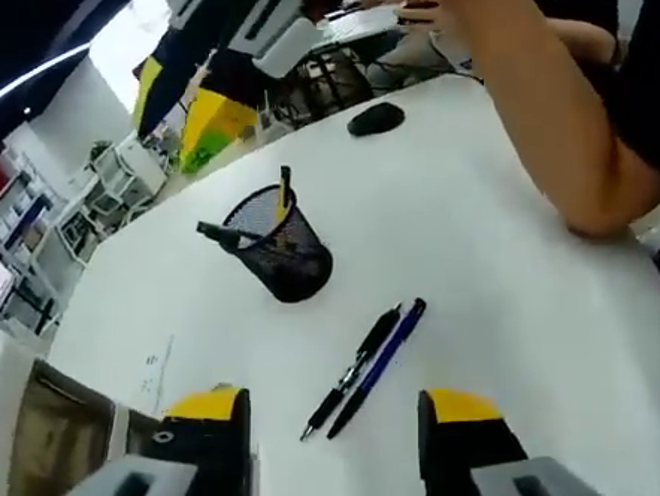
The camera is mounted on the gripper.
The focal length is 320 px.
Please report the distance between the lens and pixel (590, 333). Tell me briefly.
17.8 centimetres or so.
depth of pixel (375, 235)
Tell me briefly.
35.2 centimetres from the camera.
Estimate the distance from the camera to pixel (193, 108). Tell me briefly.
Close to 13.0 centimetres.
pixel (374, 278) or pixel (118, 227) nearer to camera
Answer in a sentence.
That's pixel (374, 278).
How far from the camera would you say pixel (580, 136) is? Tell me briefly.
Roughly 16.8 centimetres from the viewpoint.
